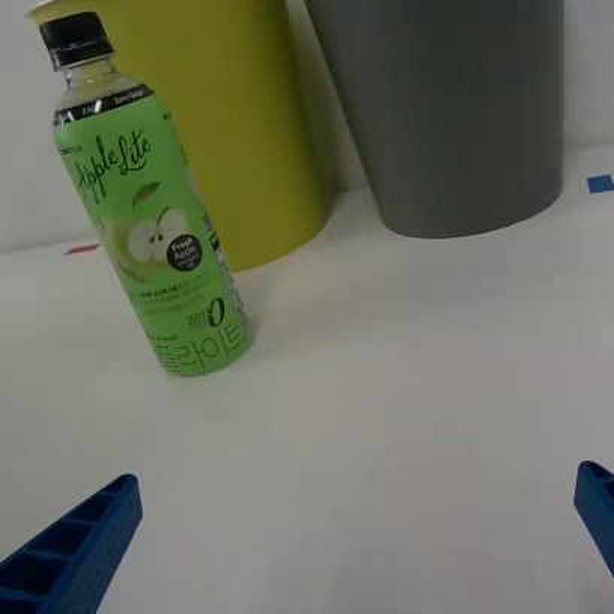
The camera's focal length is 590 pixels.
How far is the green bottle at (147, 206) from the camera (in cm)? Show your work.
Physical size ~ 20.6 cm
Opposite edges: (59, 16), (223, 367)
Size in pixels = sqrt((223 - 59)**2 + (367 - 16)**2) = 387 px
Depth = focal length * physical size / size in pixels = 590 * 20.6 / 387 = 31.4 cm
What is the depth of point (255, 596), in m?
0.22
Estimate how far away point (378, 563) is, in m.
0.22
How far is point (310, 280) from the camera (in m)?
0.46
